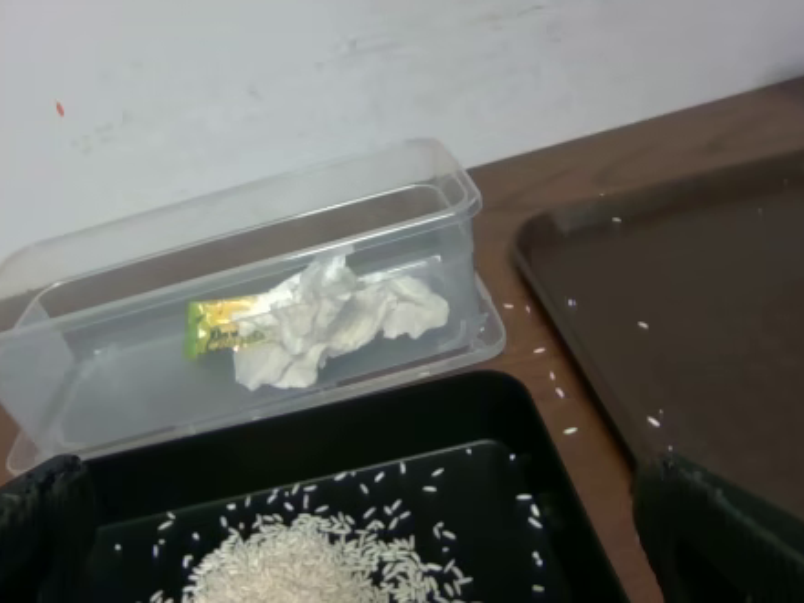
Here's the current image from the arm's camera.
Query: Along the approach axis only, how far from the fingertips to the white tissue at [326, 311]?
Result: 23.5 cm.
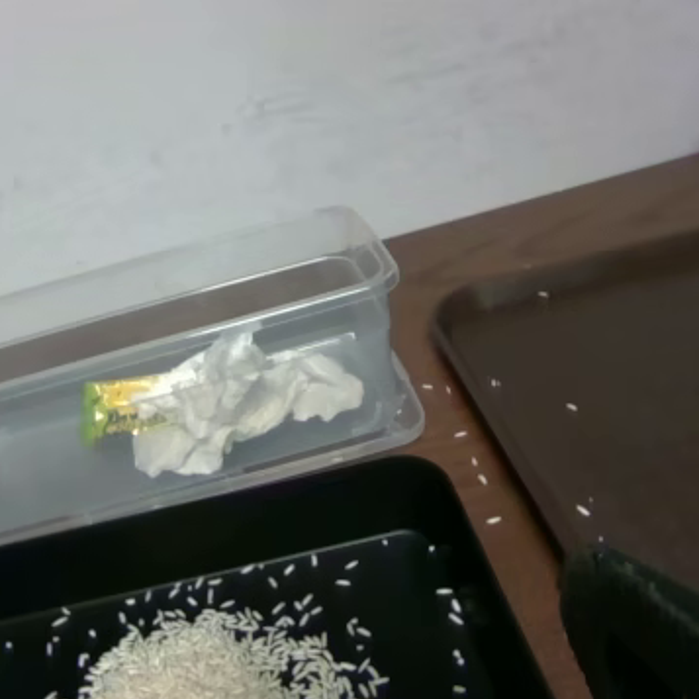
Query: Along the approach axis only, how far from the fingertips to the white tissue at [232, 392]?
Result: 23.5 cm.
